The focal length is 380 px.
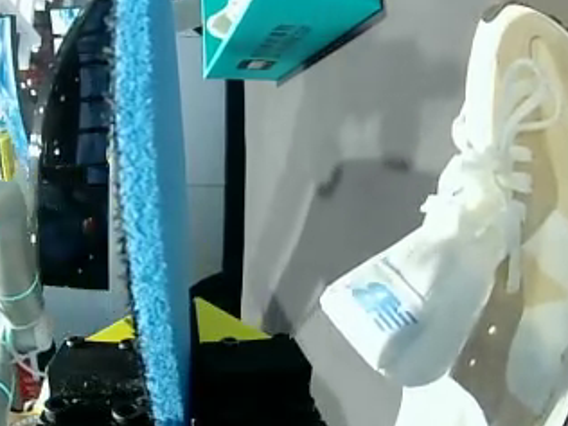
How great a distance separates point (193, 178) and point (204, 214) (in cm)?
26.3

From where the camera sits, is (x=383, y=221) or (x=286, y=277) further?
(x=286, y=277)

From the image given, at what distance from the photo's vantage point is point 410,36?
1.056 feet

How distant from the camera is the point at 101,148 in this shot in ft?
7.95

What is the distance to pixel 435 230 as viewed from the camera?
161mm

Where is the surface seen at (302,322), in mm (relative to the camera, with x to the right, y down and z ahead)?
(37, 177, 604)

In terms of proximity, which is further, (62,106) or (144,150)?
(62,106)

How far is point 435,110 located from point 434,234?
0.618ft

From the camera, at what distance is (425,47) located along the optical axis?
30.5cm

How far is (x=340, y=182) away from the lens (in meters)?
0.49

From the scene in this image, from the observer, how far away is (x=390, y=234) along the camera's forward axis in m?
0.39

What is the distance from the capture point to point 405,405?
1.108 ft

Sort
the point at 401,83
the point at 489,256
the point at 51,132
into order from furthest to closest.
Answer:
1. the point at 51,132
2. the point at 401,83
3. the point at 489,256

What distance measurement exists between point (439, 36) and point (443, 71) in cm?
3.0

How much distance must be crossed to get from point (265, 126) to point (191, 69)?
194.2 centimetres

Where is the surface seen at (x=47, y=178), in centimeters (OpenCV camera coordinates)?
(-164.0, -21.4, 229.2)

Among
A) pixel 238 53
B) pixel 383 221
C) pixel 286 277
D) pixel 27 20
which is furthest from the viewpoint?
pixel 27 20

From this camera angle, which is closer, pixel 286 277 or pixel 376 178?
pixel 376 178

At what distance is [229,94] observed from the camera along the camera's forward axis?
8.476 ft

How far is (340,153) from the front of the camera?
1.579 feet

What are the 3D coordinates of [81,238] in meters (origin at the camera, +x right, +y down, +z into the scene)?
(-1.417, 0.208, 2.435)

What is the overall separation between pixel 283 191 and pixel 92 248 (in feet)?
7.36

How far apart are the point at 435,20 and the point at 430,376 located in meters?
0.28
